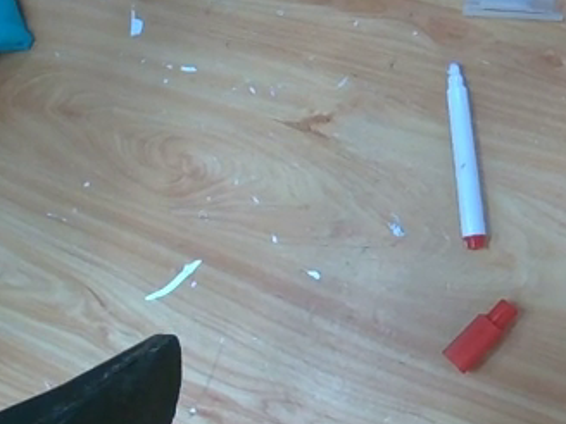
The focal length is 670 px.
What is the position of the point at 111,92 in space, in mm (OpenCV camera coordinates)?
(-87, -61, 367)

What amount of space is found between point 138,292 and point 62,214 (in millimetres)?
62

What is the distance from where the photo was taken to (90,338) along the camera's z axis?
345 mm

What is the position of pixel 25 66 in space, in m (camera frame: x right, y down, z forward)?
(-0.137, -0.078, 0.392)

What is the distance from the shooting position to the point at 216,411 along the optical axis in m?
0.31

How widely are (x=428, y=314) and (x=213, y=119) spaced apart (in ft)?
0.47

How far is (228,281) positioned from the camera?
0.32 meters

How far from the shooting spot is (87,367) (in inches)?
13.49

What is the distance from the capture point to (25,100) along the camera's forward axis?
388mm

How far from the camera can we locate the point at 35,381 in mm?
353

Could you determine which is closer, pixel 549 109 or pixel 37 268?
pixel 549 109

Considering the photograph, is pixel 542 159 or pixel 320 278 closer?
pixel 542 159

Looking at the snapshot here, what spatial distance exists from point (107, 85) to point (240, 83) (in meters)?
0.07

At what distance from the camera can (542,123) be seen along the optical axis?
278 millimetres

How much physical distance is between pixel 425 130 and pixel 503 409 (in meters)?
0.13

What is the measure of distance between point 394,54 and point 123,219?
0.16 m

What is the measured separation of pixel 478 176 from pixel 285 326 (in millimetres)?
110

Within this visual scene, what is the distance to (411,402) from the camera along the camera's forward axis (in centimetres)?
27.8

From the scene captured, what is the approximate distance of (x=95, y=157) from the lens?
36.3 centimetres

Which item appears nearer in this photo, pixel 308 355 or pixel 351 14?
pixel 308 355

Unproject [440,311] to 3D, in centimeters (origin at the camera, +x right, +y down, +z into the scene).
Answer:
(6.8, 4.3, 28.0)

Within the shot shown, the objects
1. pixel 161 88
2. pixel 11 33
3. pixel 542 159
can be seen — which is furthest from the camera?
pixel 11 33

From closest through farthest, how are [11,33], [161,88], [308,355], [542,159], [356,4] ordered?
[542,159], [308,355], [356,4], [161,88], [11,33]
